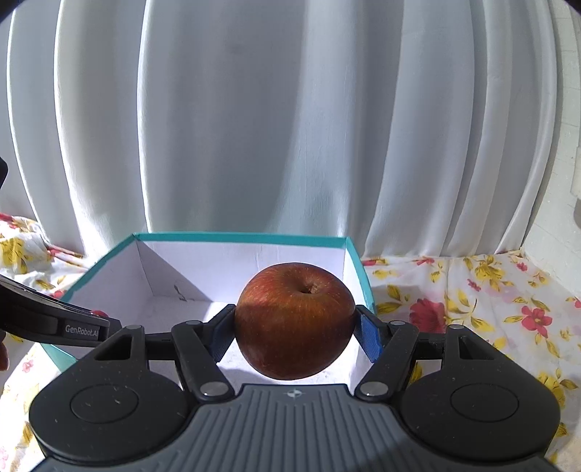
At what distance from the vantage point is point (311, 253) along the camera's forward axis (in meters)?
0.312

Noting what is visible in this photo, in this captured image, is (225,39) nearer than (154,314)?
Yes

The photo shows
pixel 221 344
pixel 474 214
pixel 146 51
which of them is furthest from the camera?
pixel 474 214

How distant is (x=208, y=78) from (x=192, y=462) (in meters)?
0.362

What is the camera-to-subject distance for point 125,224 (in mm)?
365

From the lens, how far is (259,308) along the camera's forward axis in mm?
115

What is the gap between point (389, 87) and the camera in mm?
303

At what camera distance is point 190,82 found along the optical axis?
0.278 meters

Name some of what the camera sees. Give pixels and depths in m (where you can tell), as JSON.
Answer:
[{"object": "white pleated curtain", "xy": [291, 127], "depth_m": 0.336}, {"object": "pale wall", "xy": [559, 232]}, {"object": "large red apple", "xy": [295, 320], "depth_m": 0.110}]

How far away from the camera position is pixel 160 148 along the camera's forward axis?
0.308 meters

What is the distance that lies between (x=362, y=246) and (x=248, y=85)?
29.7 centimetres

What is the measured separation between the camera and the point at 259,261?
1.080 feet

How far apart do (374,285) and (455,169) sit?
8.71 inches

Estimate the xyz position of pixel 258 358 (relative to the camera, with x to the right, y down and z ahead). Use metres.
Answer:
(-0.016, 0.050, 0.112)

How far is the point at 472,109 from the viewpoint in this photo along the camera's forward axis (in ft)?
0.969

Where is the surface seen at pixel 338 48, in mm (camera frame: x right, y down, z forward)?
(56, -244, 268)

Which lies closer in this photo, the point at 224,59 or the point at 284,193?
the point at 224,59

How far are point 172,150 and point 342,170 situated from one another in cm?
23.0
